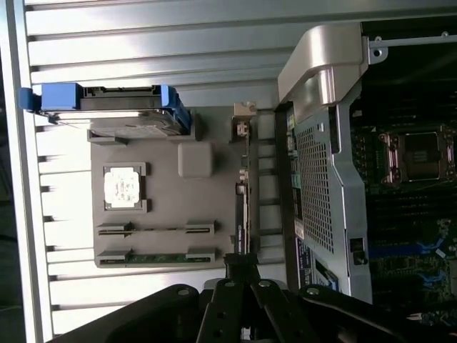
How far does the grey block lie from the point of view of this shot in cm? Answer: The camera is 22.7 centimetres from the grey block.
Given the silver CPU chip and the upright expansion card, return the one closer to the camera. Answer: The upright expansion card is closer to the camera.
I'm about to grab the grey block. How wide is it in cm? Answer: About 2.9 centimetres, judging by the image.
